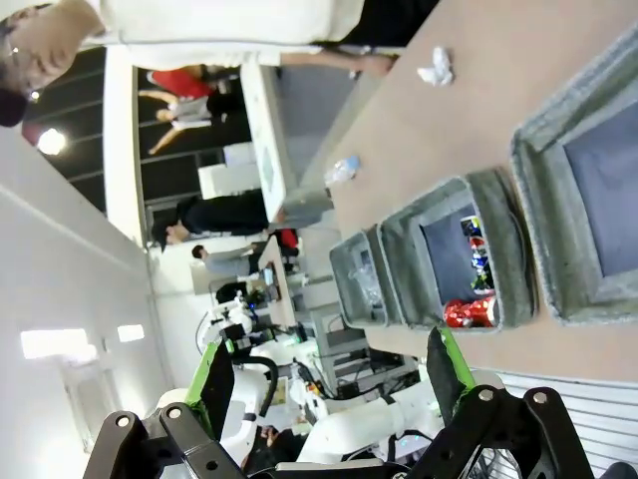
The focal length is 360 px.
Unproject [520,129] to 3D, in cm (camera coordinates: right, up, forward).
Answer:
(21.8, 12.6, 33.5)

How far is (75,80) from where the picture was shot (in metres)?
4.43

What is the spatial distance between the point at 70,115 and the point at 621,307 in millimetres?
6253

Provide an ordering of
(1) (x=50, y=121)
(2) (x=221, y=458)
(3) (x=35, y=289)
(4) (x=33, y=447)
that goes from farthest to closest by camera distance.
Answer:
(1) (x=50, y=121), (3) (x=35, y=289), (4) (x=33, y=447), (2) (x=221, y=458)

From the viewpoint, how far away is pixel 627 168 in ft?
0.87

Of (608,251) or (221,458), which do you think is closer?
(221,458)

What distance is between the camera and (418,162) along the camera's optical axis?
0.67m

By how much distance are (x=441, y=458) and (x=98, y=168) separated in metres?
5.86

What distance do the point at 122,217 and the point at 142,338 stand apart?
6.113ft

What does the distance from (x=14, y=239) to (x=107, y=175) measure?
3.17 m

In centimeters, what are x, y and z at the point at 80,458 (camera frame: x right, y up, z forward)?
(-175.4, -156.4, 195.2)

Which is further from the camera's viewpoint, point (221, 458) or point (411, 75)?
point (411, 75)

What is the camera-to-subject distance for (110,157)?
191.16 inches

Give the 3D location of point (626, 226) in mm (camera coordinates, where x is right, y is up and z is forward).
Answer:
(323, 22, 281)

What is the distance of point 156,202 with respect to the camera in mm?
5402

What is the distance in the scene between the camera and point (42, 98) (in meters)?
4.21

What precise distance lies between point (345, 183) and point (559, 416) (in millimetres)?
983

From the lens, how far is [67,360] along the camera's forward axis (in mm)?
2362

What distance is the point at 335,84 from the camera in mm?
2966

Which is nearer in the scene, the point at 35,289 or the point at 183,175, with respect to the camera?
the point at 35,289

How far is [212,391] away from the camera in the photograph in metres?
0.11

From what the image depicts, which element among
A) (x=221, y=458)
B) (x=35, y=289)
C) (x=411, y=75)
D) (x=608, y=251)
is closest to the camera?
(x=221, y=458)

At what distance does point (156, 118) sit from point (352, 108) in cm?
406.0
